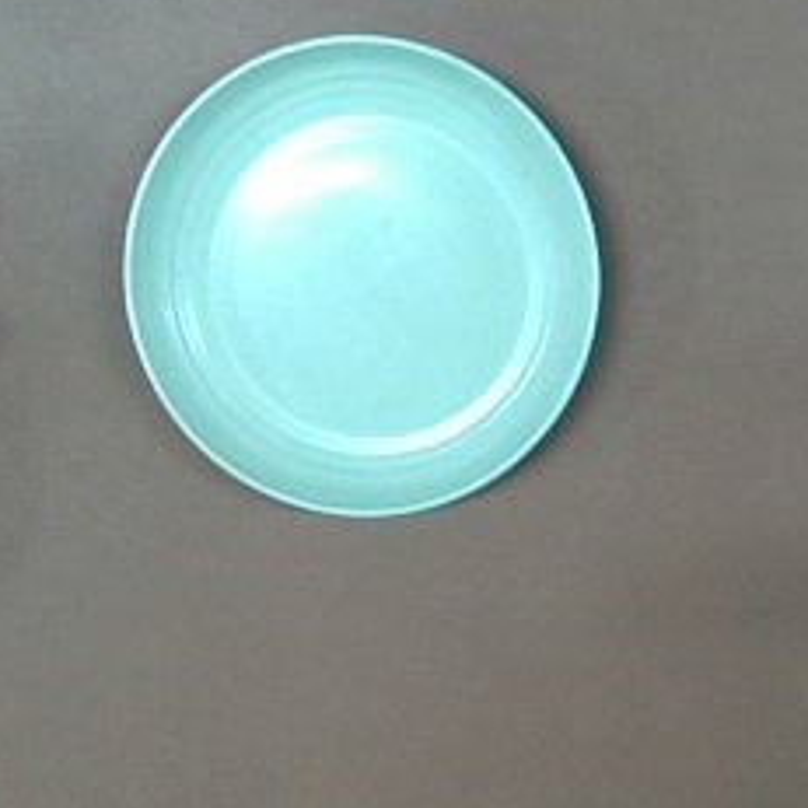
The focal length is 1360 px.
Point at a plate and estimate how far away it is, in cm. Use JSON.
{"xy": [362, 243], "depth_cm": 57.7}
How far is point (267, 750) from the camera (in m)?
0.64
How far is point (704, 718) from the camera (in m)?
0.62
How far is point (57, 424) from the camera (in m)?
0.61
